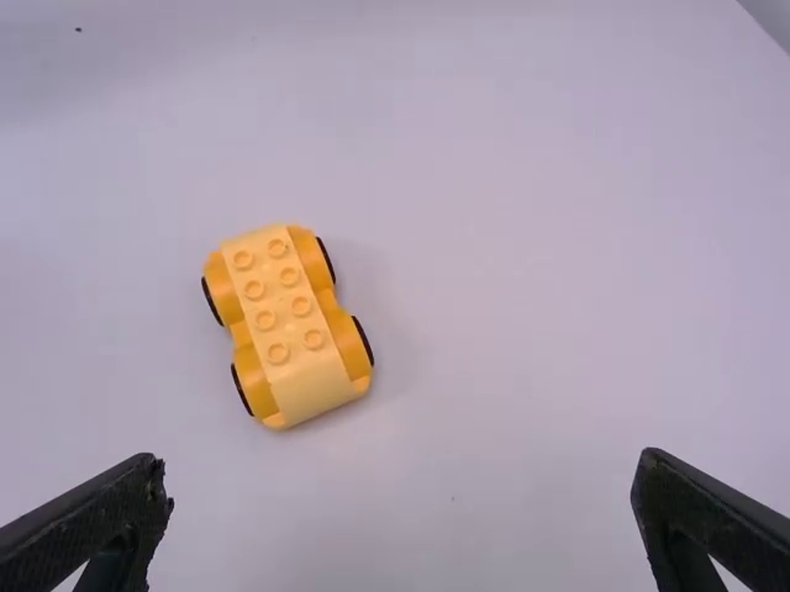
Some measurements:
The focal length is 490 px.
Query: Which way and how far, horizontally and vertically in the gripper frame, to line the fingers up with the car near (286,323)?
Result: 48 millimeters to the left, 25 millimeters down.
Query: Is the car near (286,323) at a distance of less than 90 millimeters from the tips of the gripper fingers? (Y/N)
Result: N.
